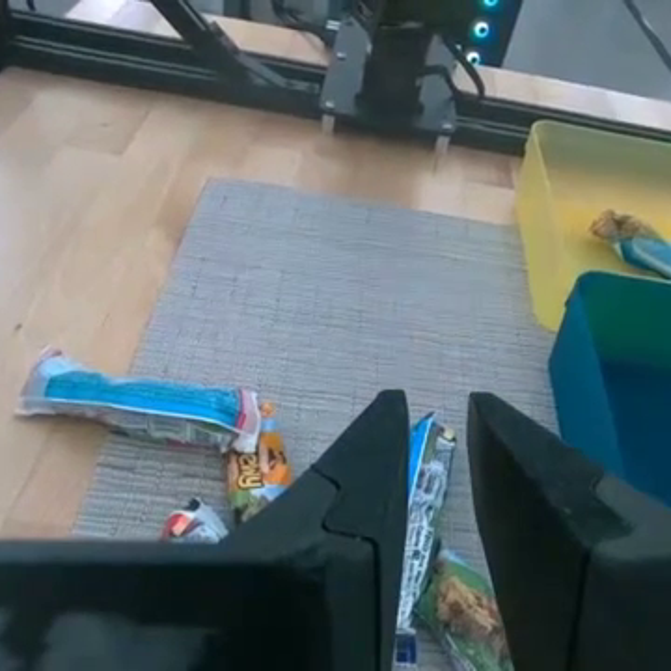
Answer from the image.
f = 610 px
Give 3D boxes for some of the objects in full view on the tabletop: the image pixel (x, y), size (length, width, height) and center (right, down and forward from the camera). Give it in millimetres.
blue white snack wrapper: [56, 386], [122, 31, 36], [-98, 36, 319] mm

